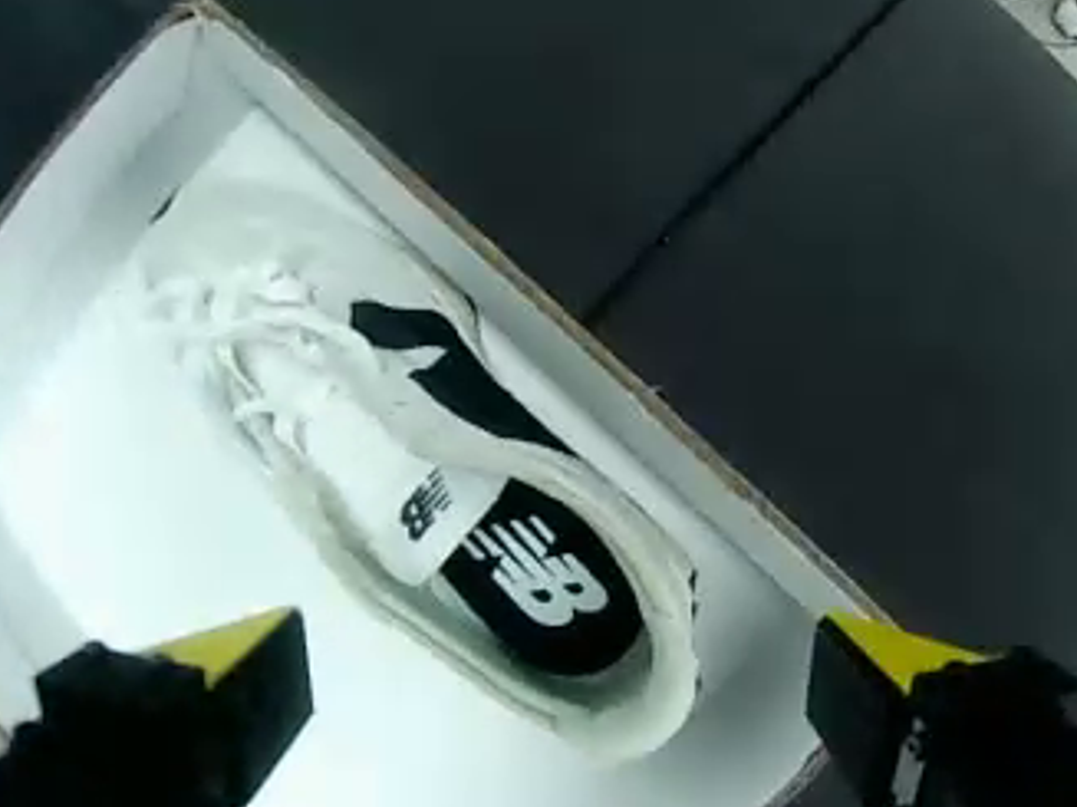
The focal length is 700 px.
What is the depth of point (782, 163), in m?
0.320
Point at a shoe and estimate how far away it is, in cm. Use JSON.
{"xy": [334, 354], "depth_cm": 22.8}
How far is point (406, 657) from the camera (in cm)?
29.8
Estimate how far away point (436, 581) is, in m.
0.263
